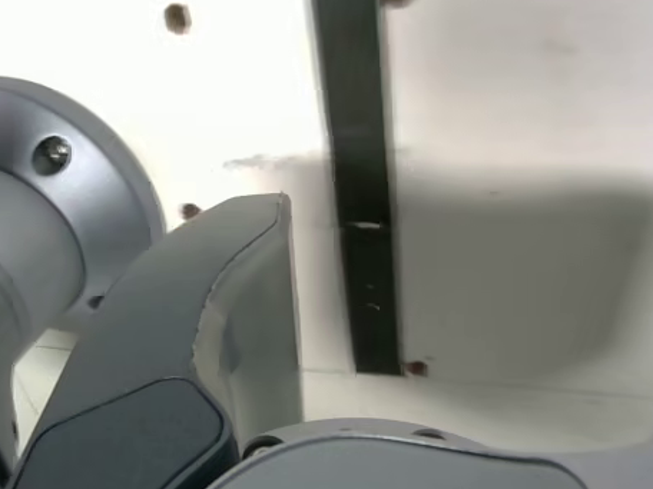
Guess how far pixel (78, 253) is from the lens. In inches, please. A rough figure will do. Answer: 7 inches from the camera.
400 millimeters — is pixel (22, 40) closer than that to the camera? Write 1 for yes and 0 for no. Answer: 1
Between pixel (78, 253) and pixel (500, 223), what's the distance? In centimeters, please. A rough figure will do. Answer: I get 14 centimeters.
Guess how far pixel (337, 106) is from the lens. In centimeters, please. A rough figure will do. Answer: The depth is 17 centimeters.
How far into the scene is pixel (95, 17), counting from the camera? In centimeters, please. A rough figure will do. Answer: 17 centimeters, roughly.
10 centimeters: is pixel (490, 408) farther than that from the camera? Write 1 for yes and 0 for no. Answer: 1
